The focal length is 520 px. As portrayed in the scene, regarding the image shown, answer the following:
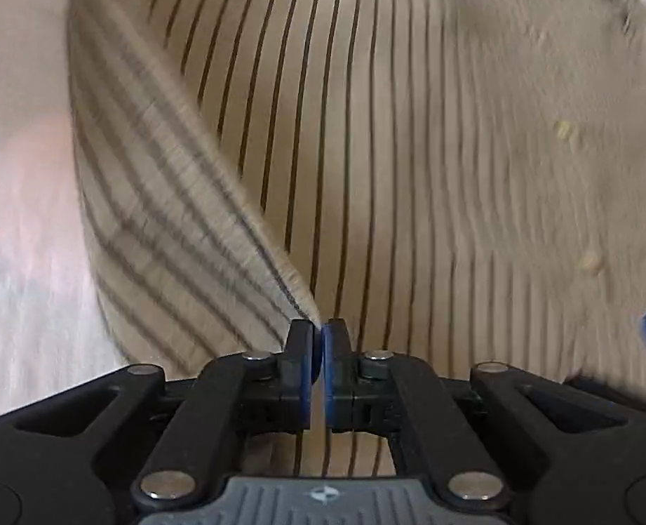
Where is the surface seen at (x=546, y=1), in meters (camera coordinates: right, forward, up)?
(0.212, 0.415, 0.240)

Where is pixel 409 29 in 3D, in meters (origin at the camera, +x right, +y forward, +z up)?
(0.050, 0.279, 0.134)

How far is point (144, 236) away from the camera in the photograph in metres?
0.172

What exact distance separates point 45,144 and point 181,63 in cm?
7.1

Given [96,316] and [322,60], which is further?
[322,60]

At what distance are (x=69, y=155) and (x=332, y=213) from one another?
0.373 ft

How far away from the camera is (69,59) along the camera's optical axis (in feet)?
0.624

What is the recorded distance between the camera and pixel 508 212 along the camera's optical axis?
27.7 cm

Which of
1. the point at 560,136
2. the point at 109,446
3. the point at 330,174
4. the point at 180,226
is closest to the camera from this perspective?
the point at 109,446

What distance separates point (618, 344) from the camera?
296 mm

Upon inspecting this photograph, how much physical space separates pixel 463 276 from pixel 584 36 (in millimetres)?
336

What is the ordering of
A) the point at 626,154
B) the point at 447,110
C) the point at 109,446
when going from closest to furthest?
the point at 109,446 → the point at 447,110 → the point at 626,154

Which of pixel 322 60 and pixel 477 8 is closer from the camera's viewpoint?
pixel 322 60

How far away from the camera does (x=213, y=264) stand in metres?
0.165

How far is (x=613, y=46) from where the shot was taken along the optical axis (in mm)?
449

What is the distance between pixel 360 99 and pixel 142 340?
15.4cm

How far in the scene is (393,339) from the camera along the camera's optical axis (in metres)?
0.220

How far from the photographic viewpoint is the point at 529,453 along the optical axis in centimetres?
7.0

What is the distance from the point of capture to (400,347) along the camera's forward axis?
0.220 meters

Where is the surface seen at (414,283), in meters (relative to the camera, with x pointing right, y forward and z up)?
(0.041, 0.233, -0.010)

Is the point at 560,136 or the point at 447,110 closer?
the point at 447,110

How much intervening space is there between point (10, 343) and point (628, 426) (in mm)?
183

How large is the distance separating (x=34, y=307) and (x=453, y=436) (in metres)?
0.157
